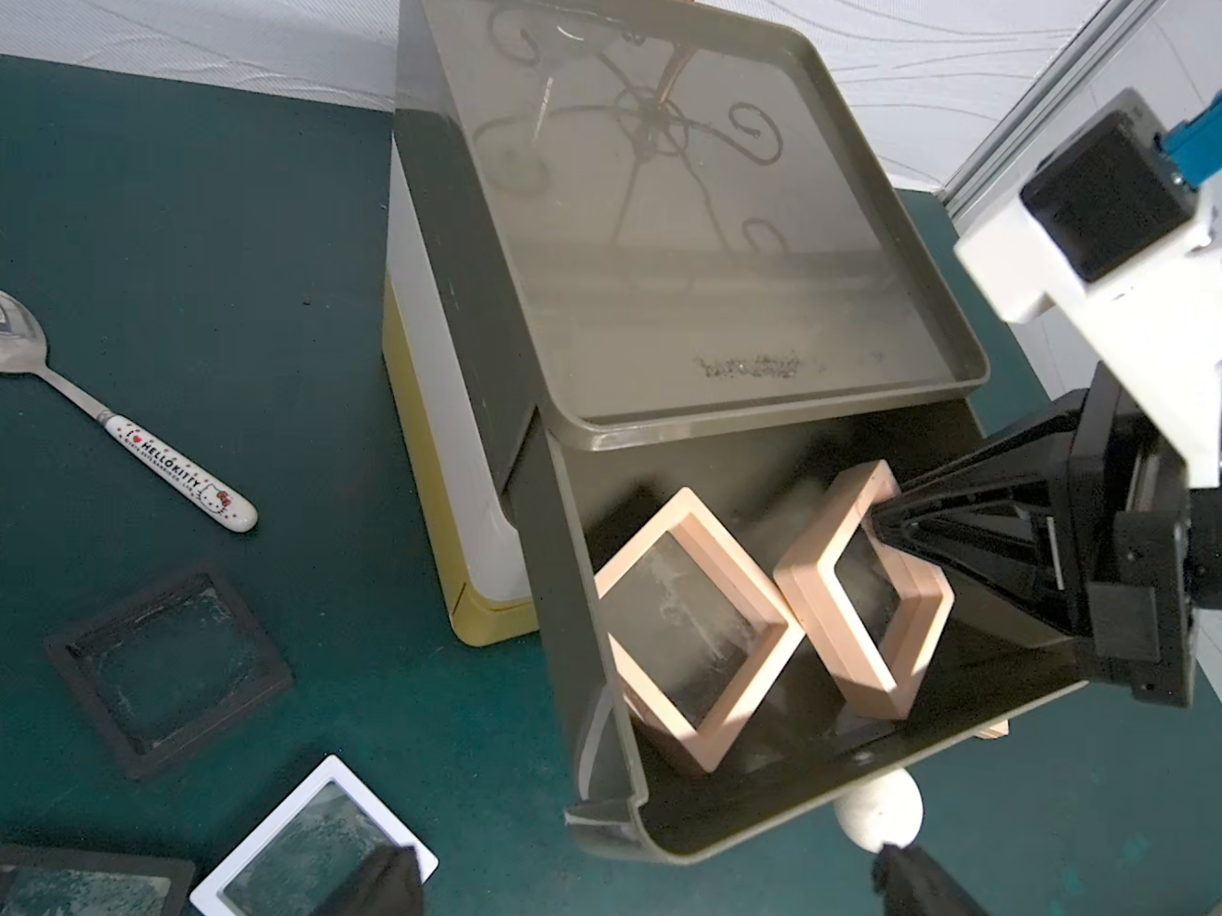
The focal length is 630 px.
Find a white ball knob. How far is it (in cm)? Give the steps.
Pixel: (879, 811)
Endpoints: (845, 832), (921, 798)
Size in the image = √((921 - 845)² + (832 - 798)²) = 83 px
Real size ≈ 2.7 cm
Distance from the camera = focal length × real size / size in the image = 630 × 2.7 / 83 = 20.5 cm
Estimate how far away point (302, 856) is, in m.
0.279
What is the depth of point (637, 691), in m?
0.204
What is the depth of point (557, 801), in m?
0.329
